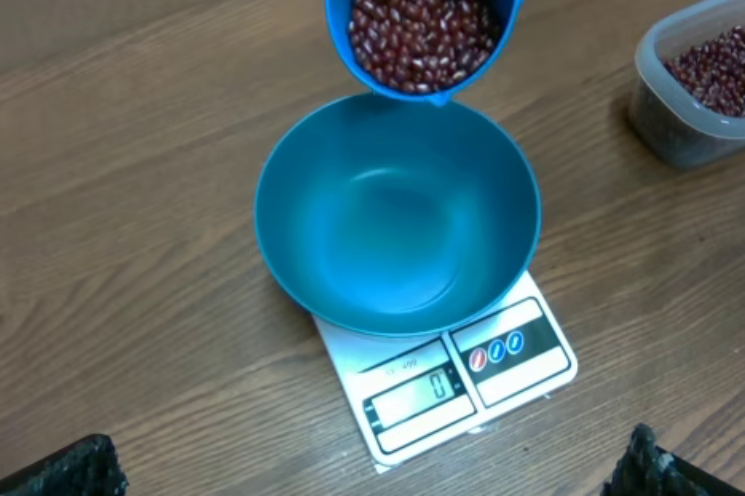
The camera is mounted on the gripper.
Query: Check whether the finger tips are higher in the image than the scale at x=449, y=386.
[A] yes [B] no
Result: B
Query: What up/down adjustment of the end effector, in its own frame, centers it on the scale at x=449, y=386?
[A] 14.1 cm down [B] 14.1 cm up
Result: A
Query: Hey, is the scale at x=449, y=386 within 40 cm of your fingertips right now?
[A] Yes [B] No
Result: A
